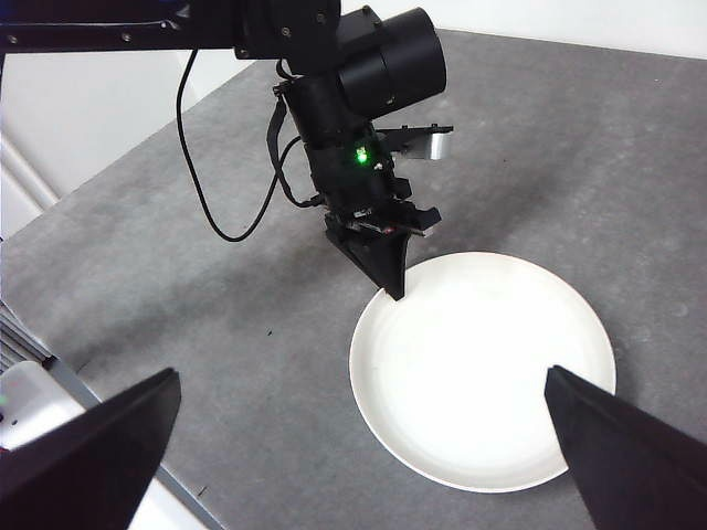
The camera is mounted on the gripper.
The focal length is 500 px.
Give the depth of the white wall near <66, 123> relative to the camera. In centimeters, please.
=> The camera is 129.9 cm from the white wall near <66, 123>.
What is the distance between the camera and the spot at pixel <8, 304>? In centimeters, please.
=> 63.3 cm.
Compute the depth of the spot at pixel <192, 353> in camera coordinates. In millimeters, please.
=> Roughly 516 mm from the viewpoint.
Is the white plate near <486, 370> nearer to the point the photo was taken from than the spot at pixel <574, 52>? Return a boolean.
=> True
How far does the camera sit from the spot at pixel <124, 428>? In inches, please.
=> Close to 3.9 in.
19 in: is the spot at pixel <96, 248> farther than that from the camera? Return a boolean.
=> True
